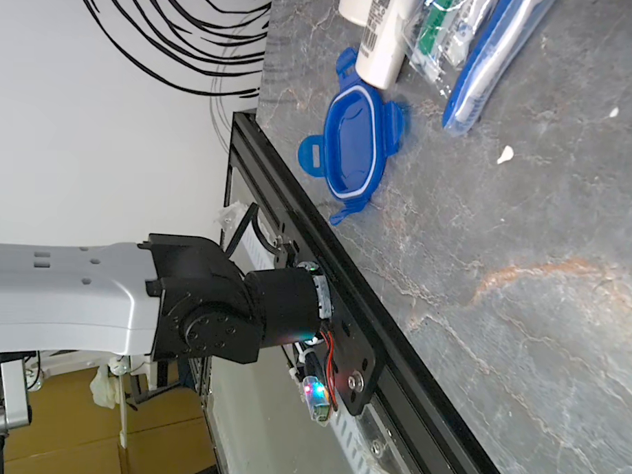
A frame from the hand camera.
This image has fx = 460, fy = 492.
> Which one is more distant from the lens: the point at (104,218) or the point at (377,144)?
The point at (104,218)
> Between the point at (232,94) and the point at (425,442), what's closest to the camera?
The point at (425,442)
> Distance of the point at (560,380) from the lens?
About 20.5 centimetres
> Is it the case that the point at (312,337) lies farther from the camera than the point at (126,82)? Return a boolean.
False
> The point at (425,442) and the point at (126,82): distance?
About 50.0 centimetres
